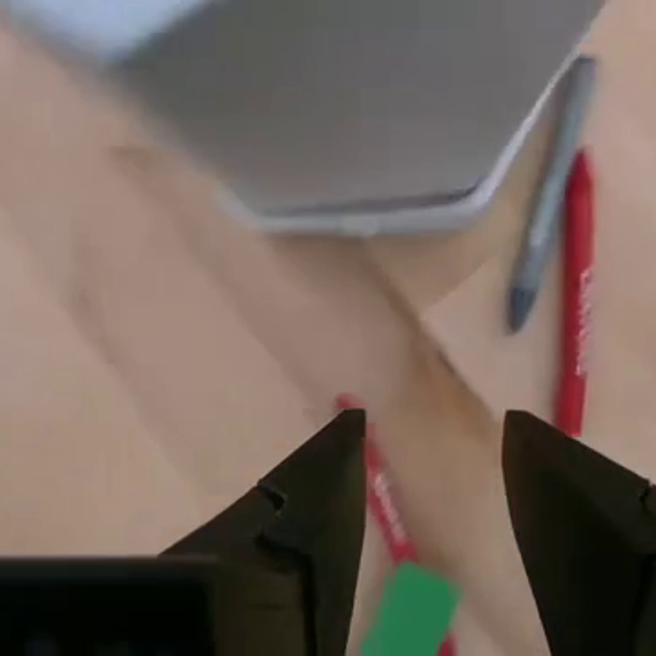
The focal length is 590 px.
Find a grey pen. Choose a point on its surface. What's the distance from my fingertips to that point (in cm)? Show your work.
Where the fingertips would meet: at (441, 431), depth: about 10.9 cm
Grey pen: at (578, 82), depth: about 18.1 cm
Forward = object depth - fingertip depth = 18.1 - 10.9 = 7.2 cm
Right of the fingertips: about 5.0 cm
Down from the fingertips: about -9.5 cm
Total distance = sqrt(forward^2 + right^2 + down^2) = sqrt(7.2^2 + 5.0^2 + (-9.5)^2) = 12.9 cm
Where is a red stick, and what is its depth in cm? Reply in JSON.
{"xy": [578, 194], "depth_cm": 18.0}
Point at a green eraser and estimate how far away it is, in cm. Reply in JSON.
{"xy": [420, 598], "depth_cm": 17.3}
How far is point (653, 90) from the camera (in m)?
0.182
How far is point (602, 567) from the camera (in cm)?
6.9
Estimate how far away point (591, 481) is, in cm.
7.6
